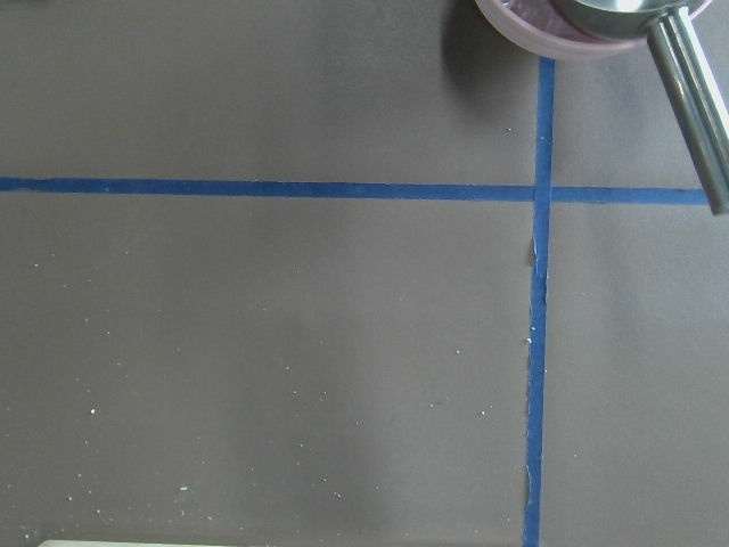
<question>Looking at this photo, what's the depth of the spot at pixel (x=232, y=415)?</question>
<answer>352mm.</answer>
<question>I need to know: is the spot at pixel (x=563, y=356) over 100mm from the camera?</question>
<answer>Yes.</answer>
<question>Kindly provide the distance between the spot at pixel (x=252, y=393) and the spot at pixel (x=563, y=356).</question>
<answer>206mm.</answer>
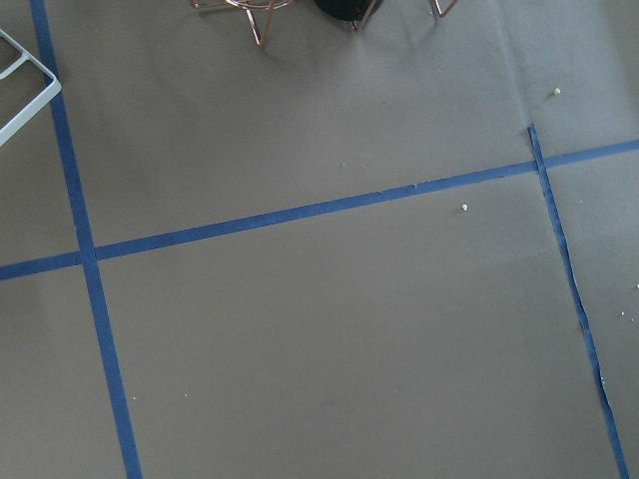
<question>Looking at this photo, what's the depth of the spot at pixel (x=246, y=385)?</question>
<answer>351mm.</answer>
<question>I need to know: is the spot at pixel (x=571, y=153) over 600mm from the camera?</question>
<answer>No.</answer>
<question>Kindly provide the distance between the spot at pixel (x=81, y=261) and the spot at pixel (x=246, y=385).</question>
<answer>150mm.</answer>
